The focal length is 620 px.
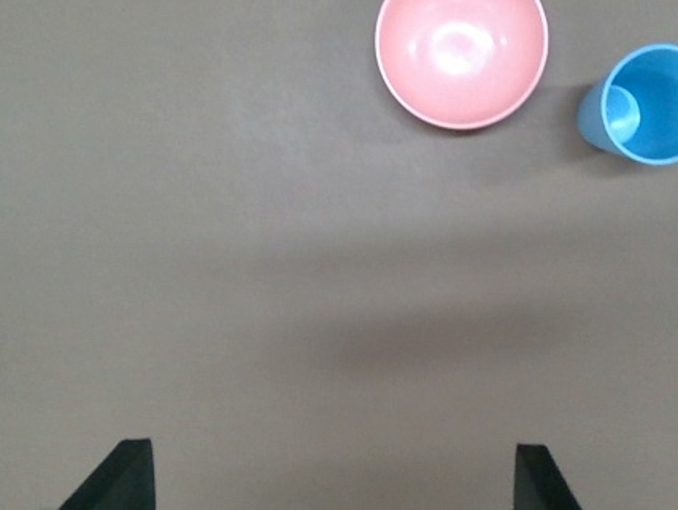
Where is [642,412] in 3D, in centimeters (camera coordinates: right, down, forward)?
(28.0, 14.5, 55.2)

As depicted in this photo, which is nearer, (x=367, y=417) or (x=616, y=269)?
(x=616, y=269)

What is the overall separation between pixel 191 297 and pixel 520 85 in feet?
1.126

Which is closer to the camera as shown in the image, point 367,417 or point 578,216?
point 578,216

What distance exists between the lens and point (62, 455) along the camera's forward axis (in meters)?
0.605

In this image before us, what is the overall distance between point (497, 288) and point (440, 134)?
14.7 cm

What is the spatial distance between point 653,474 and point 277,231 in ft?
1.363

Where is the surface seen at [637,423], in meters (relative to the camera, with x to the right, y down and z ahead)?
(0.276, 0.156, 0.553)

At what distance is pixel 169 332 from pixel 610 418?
1.361 ft

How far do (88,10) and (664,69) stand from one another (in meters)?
0.483

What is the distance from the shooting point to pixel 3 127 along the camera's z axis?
1.858 ft

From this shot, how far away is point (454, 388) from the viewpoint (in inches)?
22.18

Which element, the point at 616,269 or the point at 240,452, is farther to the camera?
the point at 240,452

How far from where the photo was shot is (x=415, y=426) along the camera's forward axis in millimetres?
572

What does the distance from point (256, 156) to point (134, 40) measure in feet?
0.484

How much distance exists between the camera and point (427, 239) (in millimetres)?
547

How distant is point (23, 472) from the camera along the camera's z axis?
24.05 inches

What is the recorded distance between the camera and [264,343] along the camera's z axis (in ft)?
1.880

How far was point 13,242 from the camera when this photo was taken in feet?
1.904

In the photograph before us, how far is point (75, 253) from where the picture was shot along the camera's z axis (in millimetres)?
577

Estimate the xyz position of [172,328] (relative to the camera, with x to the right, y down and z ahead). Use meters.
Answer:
(-0.152, 0.067, 0.578)
